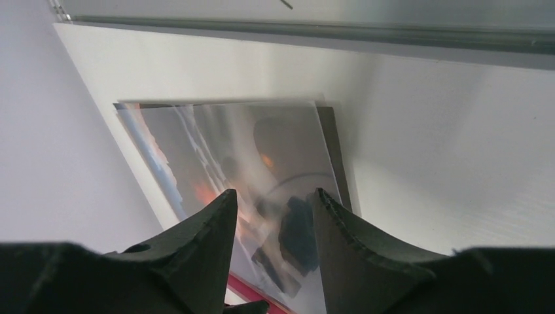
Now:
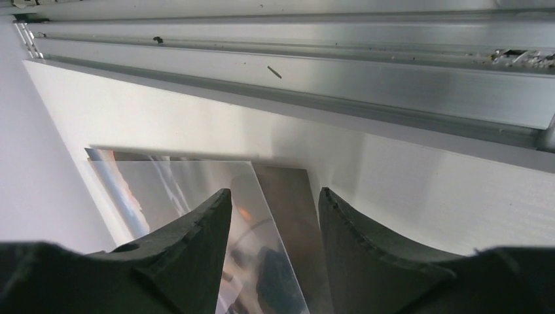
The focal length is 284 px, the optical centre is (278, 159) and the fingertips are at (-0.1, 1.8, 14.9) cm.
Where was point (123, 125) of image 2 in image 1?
[146, 76]
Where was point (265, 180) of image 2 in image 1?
[289, 123]
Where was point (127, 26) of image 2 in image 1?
out of view
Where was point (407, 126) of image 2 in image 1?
[432, 47]
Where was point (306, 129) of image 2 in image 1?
[323, 59]
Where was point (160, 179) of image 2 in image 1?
[184, 130]
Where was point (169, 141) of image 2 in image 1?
[191, 89]
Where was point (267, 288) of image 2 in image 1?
[289, 238]
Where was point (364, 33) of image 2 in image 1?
out of view
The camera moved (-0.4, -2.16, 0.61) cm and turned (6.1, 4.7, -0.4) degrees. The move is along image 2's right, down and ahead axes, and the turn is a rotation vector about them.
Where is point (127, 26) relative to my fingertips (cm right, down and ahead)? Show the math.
Same point in image 1: out of view, so can't triangulate
Depth by eye ≈ 25.7 cm
Right of the camera ≈ -13.8 cm
Down from the camera ≈ -12.2 cm
Offset = (right, down, depth) − fingertips = (-13.8, -12.2, 25.7) − (-0.1, 1.8, 14.9) = (-13.7, -14.0, 10.8) cm
Between the fingers? no
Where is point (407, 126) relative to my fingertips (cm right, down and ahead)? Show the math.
Same point in image 1: (432, 47)
Lens distortion: small
Without the rotation = (432, 47) rotated by (-6.1, -4.7, 0.4) degrees = (399, 85)
Shift in y = 85 − 126 = -41 px
Pixels from centre = 85 − 159 = -74 px
Depth = (focal length × move down − pixels from centre × move ahead) ÷ shift = (284 × (-2.16) − (-74) × 0.61) ÷ (-41) = (-613.44 − (-45.14)) ÷ (-41) = -568.3 ÷ (-41) = 13.9 cm
Right of the camera = (x − centre x) × depth ÷ focal length = (407 − 278) × 13.9 ÷ 284 = 6.3 cm
Down from the camera = (y − centre y) × depth ÷ focal length = (126 − 159) × 13.9 ÷ 284 = -1.6 cm
Offset = (right, down, depth) − fingertips = (6.3, -1.6, 13.9) − (-0.1, 1.8, 14.9) = (6.4, -3.4, -1.0) cm
Between the fingers? no
